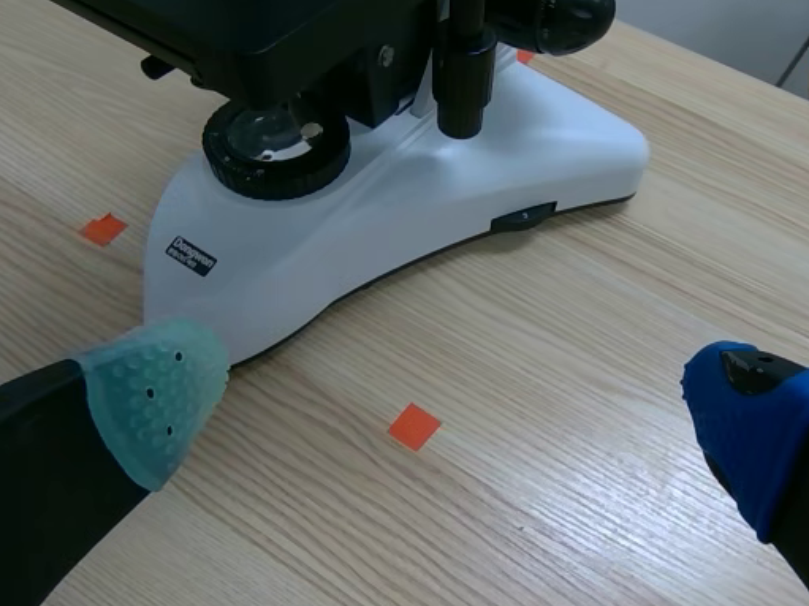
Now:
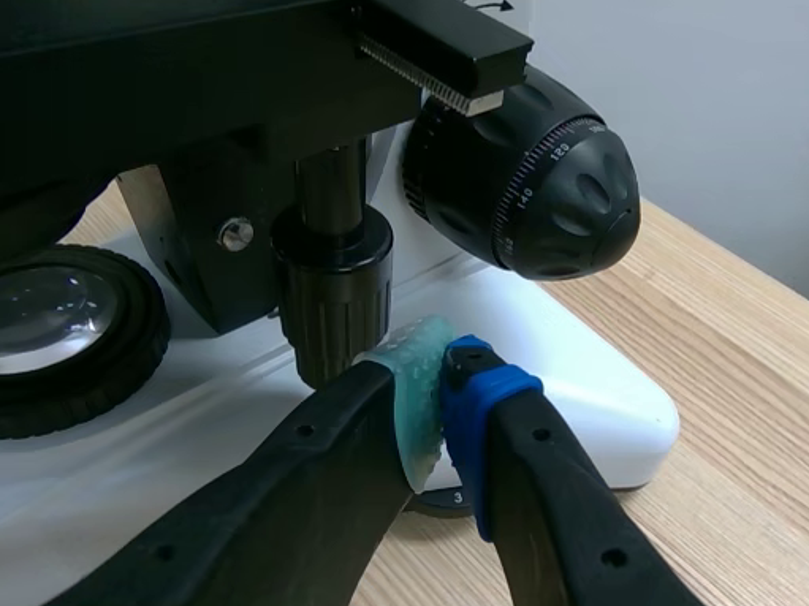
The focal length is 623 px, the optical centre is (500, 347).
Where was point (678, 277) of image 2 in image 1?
[625, 63]
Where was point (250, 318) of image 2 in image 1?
[386, 116]
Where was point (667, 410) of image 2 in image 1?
[641, 140]
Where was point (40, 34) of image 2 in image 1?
out of view
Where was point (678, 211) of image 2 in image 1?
hidden
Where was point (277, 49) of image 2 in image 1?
out of view
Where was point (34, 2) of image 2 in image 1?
out of view
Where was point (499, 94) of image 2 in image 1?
out of view
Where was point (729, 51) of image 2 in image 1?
out of view
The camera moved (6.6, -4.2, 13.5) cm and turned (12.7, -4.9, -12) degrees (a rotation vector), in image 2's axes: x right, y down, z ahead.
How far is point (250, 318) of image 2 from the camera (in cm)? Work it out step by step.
Same point in image 1: (386, 116)
Lens distortion: small
Without the rotation = (386, 116) rotated by (-12.7, 4.9, 12) degrees = (478, 252)
Disparity in x = 478 - 250 = 228 px
Pixels from centre = 478 - 500 = -22 px
Depth = (focal length * move right - pixels from centre * move ahead) / disparity = (623 * 6.6 - (-22) * 13.5) / 228 = (4111.8 - (-297)) / 228 = 4408.8 / 228 = 19.3 cm
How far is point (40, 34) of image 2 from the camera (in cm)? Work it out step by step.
Same point in image 1: out of view, so can't triangulate
Depth by eye ≈ 7.5 cm
